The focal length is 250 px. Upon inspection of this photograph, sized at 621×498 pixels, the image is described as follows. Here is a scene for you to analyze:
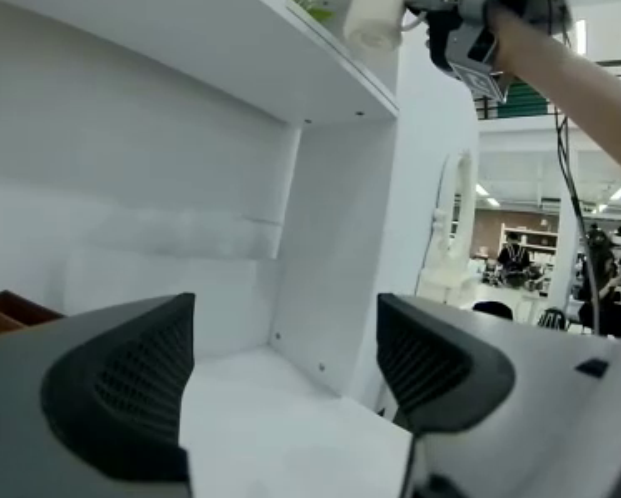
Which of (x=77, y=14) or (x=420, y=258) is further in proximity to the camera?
(x=420, y=258)

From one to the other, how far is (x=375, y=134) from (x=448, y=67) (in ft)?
0.62

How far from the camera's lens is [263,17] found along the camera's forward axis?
0.18 m

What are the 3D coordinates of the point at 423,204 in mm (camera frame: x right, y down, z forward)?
(514, -184, 1090)

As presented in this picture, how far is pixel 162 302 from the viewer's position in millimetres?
81

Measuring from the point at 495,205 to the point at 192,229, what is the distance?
6170 millimetres

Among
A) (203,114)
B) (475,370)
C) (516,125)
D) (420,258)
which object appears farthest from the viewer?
(516,125)

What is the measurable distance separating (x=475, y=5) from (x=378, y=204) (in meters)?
0.31

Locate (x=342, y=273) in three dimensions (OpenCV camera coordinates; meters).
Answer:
(0.056, 0.045, 0.459)

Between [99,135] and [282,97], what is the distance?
30.9cm

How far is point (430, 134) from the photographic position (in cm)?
102.4

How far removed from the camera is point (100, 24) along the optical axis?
0.17 metres

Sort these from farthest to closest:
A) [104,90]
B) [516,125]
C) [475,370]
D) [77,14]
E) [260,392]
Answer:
[516,125]
[260,392]
[104,90]
[77,14]
[475,370]

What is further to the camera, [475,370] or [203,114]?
[203,114]

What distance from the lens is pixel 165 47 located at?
24.0cm

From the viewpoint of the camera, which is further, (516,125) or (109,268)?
(516,125)

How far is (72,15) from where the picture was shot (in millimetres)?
147

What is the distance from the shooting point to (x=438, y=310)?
82 mm

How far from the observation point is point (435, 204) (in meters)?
1.20

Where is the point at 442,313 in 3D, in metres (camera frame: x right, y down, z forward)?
(0.042, 0.022, 0.080)

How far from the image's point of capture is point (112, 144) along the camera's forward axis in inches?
11.42

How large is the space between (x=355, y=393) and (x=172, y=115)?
0.60 meters

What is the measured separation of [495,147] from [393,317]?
13.996ft
